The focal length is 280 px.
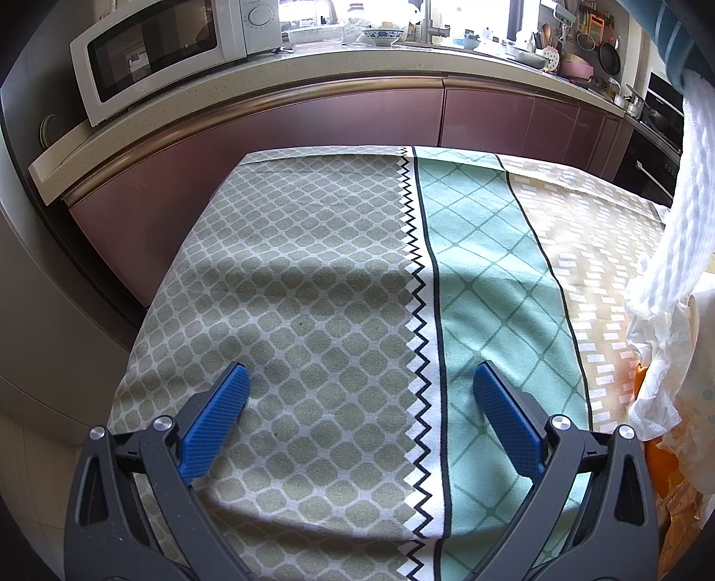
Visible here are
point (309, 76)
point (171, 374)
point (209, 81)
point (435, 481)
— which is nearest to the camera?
point (435, 481)

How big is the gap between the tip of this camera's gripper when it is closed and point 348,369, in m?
0.015

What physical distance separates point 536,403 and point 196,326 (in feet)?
0.520

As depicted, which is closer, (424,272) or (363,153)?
(424,272)

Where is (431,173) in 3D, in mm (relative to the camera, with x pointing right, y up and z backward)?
(57, 95, -207)

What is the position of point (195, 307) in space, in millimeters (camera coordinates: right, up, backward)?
(-92, -10, -133)

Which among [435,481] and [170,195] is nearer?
[435,481]

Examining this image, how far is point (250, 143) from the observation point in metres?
0.359

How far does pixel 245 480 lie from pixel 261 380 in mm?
47

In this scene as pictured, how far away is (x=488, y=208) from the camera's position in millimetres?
184

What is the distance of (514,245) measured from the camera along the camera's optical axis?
0.161 metres

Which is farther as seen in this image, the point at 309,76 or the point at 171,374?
the point at 309,76

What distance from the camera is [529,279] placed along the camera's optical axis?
0.141 metres

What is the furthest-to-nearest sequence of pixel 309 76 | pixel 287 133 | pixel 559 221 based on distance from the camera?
pixel 287 133
pixel 309 76
pixel 559 221

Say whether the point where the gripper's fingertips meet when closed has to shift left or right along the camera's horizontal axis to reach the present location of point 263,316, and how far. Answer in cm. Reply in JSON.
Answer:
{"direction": "left", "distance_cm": 4.9}

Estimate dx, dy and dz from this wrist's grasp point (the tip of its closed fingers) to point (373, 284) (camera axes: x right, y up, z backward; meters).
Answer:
(0.006, 0.037, -0.011)

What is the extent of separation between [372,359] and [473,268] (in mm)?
75

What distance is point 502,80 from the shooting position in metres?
0.434

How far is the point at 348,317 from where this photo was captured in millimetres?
131

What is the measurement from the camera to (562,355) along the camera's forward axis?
0.114 metres

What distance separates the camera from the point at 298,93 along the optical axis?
0.331 metres

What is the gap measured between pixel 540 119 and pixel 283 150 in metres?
0.775

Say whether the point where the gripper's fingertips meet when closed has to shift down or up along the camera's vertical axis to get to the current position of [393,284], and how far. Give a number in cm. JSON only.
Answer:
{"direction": "up", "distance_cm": 3.7}

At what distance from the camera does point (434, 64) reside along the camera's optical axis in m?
0.364

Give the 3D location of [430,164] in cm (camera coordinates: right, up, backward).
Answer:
(5.8, 10.5, -21.2)

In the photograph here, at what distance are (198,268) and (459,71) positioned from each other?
56.2cm

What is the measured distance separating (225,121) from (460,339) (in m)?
0.409
